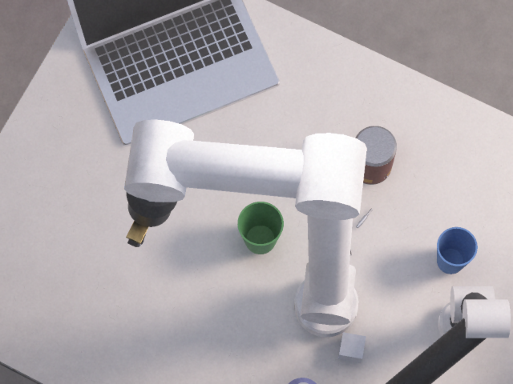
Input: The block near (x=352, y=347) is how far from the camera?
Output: ~2.65 m
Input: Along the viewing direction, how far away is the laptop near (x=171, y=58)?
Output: ~2.84 m
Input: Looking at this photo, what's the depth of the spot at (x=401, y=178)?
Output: ~2.78 m
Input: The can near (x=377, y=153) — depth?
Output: ~2.68 m
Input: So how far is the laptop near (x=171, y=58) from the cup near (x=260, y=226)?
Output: ~0.35 m
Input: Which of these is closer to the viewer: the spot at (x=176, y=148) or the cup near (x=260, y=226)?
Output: the spot at (x=176, y=148)
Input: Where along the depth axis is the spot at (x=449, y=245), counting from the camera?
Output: ~2.73 m
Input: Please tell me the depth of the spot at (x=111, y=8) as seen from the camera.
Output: ~2.77 m
